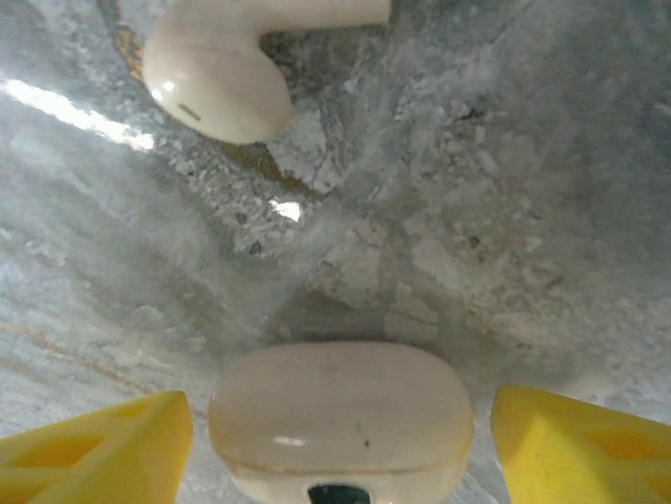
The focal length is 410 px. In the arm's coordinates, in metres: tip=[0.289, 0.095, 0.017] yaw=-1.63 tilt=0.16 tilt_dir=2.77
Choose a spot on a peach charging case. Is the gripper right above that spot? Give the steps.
Peach charging case: at (341, 420)
Spot straight below the gripper: (341, 407)
Error right in the picture ≈ 0.000 m
Error up in the picture ≈ 0.018 m (as if seen from straight overhead; perspective puts the point's pixel below the landing spot)
Picture right, in the arm's axes = (cos(yaw), sin(yaw)) = (cos(-1.63), sin(-1.63)) = (-0.059, -0.998)
Picture up, in the arm's axes = (-sin(yaw), cos(yaw)) = (0.998, -0.059)
Move = error right × picture right + error up × picture up = 0.000 × (-0.059, -0.998) + 0.018 × (0.998, -0.059) = (0.018, -0.001) m
Target = tip + move = (0.289, 0.095) + (0.018, -0.001) = (0.307, 0.094) m
Distance to move = √(0.018² + (-0.001)²) = 0.018 m
Lined up (within 0.02 m)? 0.018 < 0.02, so yes
